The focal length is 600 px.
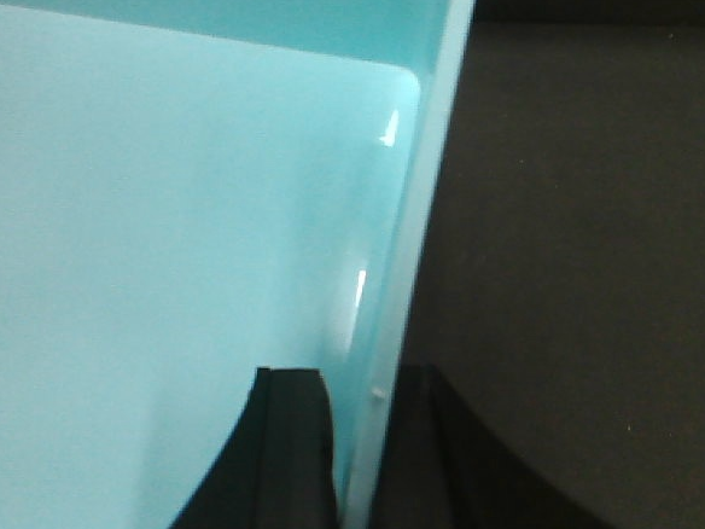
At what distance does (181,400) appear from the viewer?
0.200 metres

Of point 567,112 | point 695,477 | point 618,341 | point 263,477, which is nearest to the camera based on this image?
point 263,477

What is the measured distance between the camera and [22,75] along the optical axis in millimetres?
205

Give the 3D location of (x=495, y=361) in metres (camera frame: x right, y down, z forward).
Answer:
(0.116, 0.080, 0.490)

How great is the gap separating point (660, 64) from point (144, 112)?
2.076 ft

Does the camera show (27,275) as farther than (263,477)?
Yes

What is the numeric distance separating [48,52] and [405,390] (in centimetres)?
18.4

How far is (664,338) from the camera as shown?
19.19 inches

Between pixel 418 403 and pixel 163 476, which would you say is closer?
pixel 418 403

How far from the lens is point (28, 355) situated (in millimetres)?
200

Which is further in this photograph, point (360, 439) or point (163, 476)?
point (163, 476)

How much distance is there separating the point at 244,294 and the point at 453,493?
134 mm

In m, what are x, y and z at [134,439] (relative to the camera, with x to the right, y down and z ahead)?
(-0.072, 0.058, 0.197)

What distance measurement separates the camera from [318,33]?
195 mm

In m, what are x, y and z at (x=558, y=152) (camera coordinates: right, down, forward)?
(0.208, -0.113, 0.603)

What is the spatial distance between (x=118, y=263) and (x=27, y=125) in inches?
2.34

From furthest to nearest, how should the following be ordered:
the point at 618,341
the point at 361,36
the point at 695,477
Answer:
the point at 618,341, the point at 695,477, the point at 361,36

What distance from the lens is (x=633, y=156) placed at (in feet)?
1.941

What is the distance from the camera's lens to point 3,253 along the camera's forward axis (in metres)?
0.200

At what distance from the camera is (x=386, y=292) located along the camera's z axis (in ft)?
0.362

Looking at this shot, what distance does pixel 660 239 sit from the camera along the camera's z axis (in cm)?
53.7

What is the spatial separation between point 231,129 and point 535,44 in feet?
1.934

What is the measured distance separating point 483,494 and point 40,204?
18.4cm
